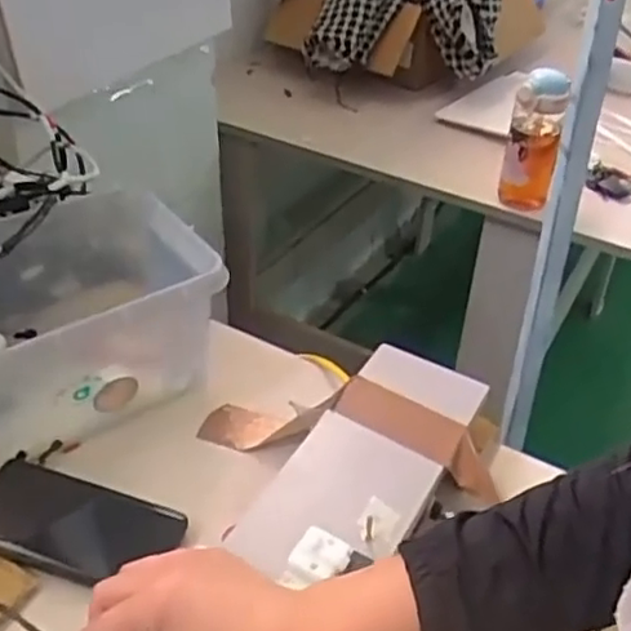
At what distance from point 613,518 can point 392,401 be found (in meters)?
0.295

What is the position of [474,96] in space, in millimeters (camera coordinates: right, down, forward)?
(304, -421, 1438)

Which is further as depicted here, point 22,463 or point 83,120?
point 83,120

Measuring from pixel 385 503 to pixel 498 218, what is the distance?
674 mm

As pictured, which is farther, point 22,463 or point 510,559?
point 22,463

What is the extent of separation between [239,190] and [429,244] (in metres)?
1.308

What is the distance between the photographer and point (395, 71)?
146.4 cm

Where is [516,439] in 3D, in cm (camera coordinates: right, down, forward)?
(25.9, 15.9, 98.8)

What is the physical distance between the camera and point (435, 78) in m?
1.489

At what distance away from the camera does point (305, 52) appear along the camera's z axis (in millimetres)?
1417

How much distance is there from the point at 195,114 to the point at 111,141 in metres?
0.139

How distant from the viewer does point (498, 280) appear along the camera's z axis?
3.973 ft

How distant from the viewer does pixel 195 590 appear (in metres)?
0.412

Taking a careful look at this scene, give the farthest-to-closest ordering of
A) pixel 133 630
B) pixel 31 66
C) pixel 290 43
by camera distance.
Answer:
1. pixel 290 43
2. pixel 31 66
3. pixel 133 630

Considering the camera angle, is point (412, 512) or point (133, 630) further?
point (412, 512)

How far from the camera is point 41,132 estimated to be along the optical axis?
913mm

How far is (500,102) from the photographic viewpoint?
1451 mm

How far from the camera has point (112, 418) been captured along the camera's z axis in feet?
2.432

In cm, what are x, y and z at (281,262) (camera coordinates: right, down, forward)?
(-7.8, -12.6, 183.2)

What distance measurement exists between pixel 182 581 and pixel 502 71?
1.380m

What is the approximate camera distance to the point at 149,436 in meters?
0.734

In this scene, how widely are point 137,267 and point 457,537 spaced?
610 millimetres

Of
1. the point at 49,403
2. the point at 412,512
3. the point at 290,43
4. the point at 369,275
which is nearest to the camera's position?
the point at 412,512
